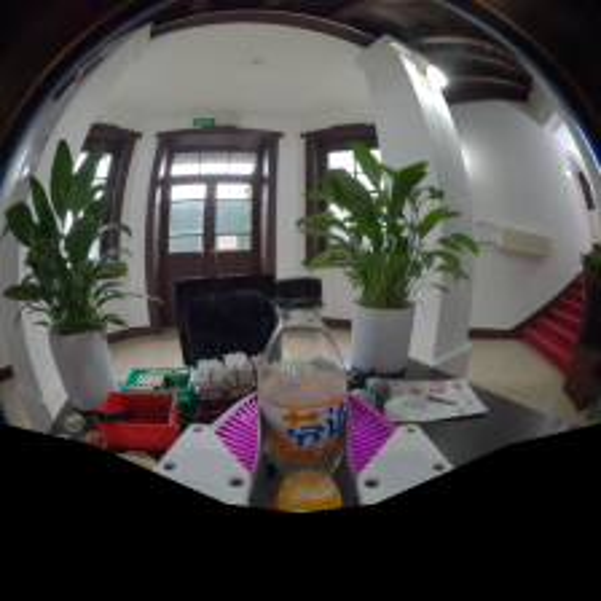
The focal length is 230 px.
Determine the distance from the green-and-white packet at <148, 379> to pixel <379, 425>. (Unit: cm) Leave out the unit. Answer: 36.5
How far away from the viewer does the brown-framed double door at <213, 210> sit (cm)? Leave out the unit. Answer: 313.8
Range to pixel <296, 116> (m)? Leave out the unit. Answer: 2.876
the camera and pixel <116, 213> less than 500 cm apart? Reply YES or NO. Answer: YES
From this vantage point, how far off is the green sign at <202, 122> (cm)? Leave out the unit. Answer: 252.2
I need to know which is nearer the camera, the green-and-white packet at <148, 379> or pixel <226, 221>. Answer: green-and-white packet at <148, 379>
